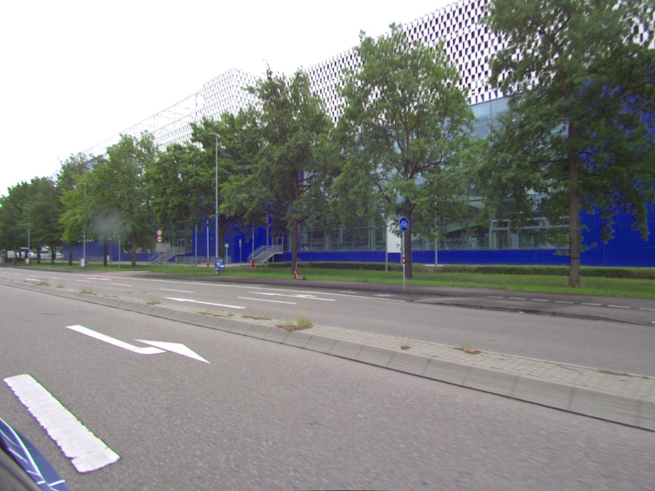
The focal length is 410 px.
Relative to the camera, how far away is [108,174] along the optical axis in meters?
46.4

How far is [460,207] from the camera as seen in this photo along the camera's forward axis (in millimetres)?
25157

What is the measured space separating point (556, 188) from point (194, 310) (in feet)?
62.1

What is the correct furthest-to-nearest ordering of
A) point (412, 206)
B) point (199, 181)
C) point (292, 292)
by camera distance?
point (199, 181) → point (412, 206) → point (292, 292)

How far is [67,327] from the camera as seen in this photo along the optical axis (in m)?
8.58

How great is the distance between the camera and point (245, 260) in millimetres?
62509

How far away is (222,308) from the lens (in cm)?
1143

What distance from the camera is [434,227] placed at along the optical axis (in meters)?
26.3

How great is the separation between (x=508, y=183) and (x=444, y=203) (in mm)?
7358

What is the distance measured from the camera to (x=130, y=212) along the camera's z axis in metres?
51.4

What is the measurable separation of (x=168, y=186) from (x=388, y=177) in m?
22.4

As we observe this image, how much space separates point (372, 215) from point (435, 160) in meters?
5.57

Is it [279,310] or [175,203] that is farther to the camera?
[175,203]

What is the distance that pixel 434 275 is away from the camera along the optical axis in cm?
2859

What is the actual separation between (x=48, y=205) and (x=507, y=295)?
232 feet

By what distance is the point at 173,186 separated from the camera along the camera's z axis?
33.1 m

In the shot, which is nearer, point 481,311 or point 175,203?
point 481,311

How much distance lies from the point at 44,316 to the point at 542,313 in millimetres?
12514

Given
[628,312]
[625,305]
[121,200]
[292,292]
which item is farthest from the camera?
[121,200]

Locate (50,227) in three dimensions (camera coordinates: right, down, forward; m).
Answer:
(-42.77, -2.75, 65.63)

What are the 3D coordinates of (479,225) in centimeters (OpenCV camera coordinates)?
(866, -109, 2283)

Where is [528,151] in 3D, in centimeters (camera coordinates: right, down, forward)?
(875, -397, 1737)

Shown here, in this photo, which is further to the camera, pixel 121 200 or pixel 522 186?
pixel 121 200
